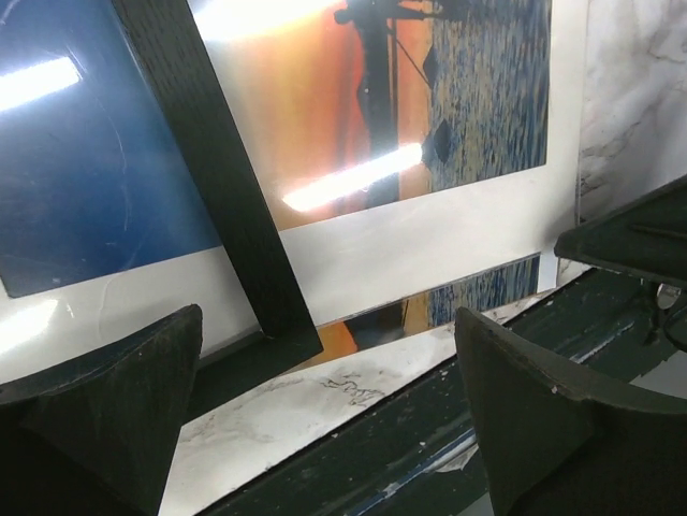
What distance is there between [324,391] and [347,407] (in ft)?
0.064

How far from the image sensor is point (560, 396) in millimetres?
76

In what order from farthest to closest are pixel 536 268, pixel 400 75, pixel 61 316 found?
pixel 536 268 → pixel 400 75 → pixel 61 316

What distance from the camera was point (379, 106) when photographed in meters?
0.182

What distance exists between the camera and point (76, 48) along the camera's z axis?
0.440ft

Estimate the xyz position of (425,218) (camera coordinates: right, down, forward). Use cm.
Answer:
(3.9, -2.2, 21.0)

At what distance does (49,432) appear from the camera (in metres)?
0.073

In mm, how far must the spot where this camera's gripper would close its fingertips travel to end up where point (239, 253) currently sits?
45

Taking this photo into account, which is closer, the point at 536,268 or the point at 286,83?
the point at 286,83

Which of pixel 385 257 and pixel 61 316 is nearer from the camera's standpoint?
pixel 61 316

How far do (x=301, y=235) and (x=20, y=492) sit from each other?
0.430ft

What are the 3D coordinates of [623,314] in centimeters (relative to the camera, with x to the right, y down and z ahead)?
(20.6, 3.8, 31.1)

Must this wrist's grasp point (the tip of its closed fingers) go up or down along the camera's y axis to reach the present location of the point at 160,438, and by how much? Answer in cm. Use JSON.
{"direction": "down", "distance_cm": 2.9}

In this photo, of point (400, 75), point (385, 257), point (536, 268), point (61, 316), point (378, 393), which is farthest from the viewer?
point (536, 268)

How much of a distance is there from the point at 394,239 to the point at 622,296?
8.10 inches

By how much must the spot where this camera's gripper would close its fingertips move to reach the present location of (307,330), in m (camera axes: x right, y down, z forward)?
(-0.011, 0.011, 0.039)

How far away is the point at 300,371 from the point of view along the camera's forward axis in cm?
20.8

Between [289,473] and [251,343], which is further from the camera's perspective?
[289,473]

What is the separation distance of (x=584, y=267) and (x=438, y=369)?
0.401ft

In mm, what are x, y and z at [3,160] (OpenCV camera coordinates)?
(-112, -33, 135)

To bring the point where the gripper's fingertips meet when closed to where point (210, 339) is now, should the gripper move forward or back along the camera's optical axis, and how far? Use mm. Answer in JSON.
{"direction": "forward", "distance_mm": 33}

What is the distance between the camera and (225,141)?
0.152 meters

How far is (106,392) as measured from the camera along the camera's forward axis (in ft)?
0.295

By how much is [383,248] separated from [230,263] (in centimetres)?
7.3

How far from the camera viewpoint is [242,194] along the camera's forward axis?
0.522 ft

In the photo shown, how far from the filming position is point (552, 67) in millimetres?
214

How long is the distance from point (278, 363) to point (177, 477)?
76mm
